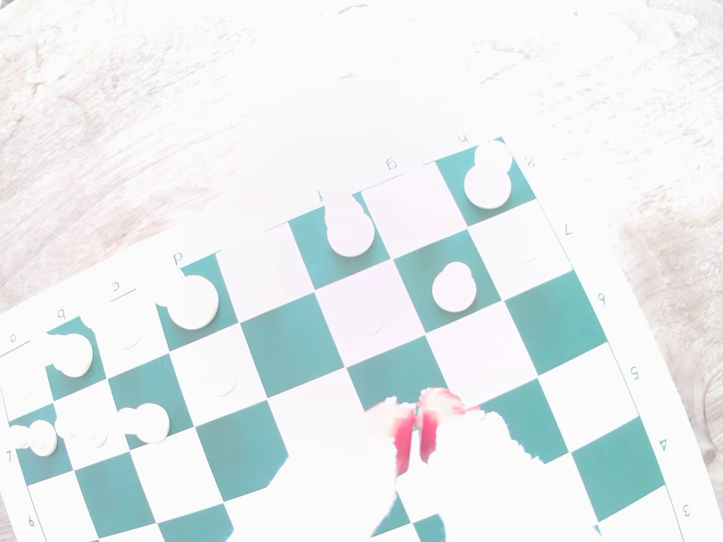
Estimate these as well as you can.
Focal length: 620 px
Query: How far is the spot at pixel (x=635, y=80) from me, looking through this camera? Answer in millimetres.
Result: 302
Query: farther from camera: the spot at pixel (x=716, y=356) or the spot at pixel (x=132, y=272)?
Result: spot at pixel (x=132, y=272)
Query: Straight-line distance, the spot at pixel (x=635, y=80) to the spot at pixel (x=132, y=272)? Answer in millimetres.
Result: 291
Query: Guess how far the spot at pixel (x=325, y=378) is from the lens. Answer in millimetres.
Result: 270
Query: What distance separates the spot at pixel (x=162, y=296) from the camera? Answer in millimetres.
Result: 289
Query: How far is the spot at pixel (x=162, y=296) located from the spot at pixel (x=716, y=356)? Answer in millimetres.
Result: 274
